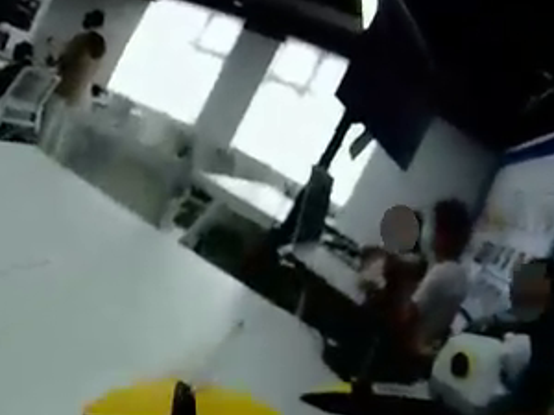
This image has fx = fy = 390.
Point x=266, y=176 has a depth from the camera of 4.74 metres.
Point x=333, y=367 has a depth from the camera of 0.76 metres.
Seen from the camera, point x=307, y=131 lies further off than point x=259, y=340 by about 4.01 metres.
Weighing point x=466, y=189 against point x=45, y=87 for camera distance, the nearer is point x=45, y=87.
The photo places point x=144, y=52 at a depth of 4.99 metres.
